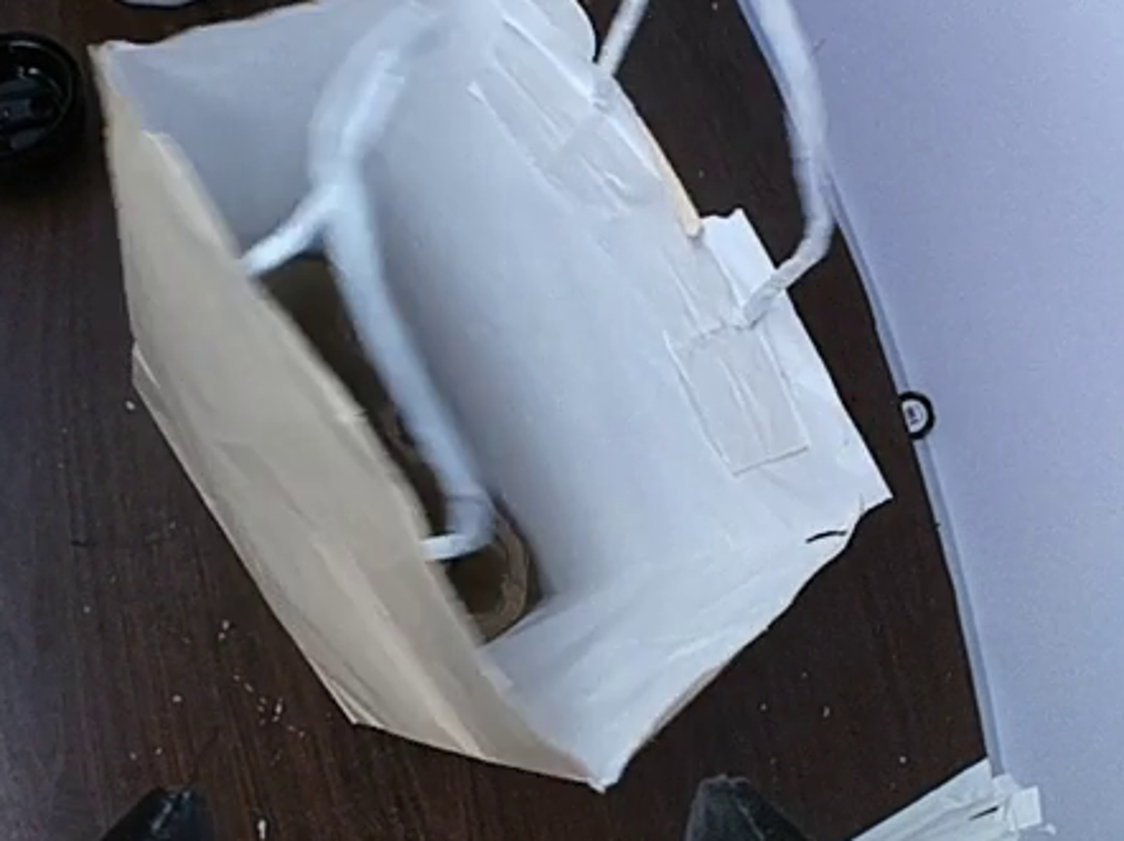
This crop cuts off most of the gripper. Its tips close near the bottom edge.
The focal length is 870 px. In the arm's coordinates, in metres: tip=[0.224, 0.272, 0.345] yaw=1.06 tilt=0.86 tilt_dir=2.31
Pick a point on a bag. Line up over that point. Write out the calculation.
Bag: pixel (748, 476)
Spot straight below the gripper: (218, 739)
Error right in the image: about 0.119 m
Error up in the image: about 0.075 m
Image right, in the arm's axes = (cos(yaw), sin(yaw)) = (cos(1.06), sin(1.06)) = (0.489, 0.872)
Image up, in the arm's axes = (-sin(yaw), cos(yaw)) = (-0.872, 0.489)
Move = error right * image right + error up * image up = 0.119 * (0.489, 0.872) + 0.075 * (-0.872, 0.489) = (-0.007, 0.140) m
New position = tip + move = (0.224, 0.272) + (-0.007, 0.140) = (0.217, 0.412) m
Length of the move = sqrt((-0.007)^2 + 0.140^2) = 0.140 m
Lined up already (within 0.02 m)? 0.140 >= 0.02, so no
